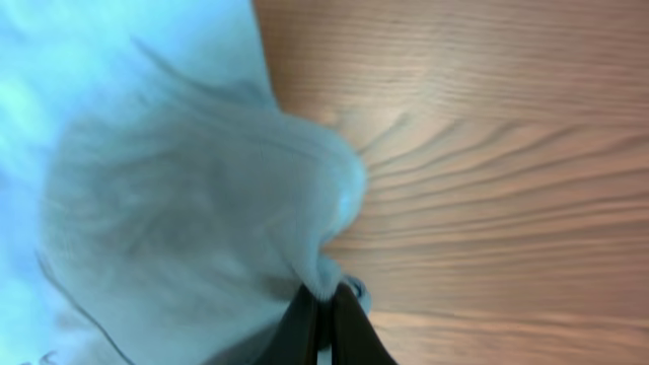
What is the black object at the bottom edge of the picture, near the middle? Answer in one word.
Gripper

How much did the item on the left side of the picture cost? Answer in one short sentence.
I can't tell its price from the photo.

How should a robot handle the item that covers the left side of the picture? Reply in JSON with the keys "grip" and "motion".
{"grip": "pinch a fold gently but firmly", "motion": "lift slowly and avoid snagging or dragging it"}

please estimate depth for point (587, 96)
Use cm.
18.9

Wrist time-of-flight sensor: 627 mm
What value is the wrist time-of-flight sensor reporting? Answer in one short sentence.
The wrist time-of-flight sensor reports 627 mm.

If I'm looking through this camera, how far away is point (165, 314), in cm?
20.2

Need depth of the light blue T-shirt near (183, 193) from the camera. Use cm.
18.7

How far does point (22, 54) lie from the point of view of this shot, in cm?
16.8

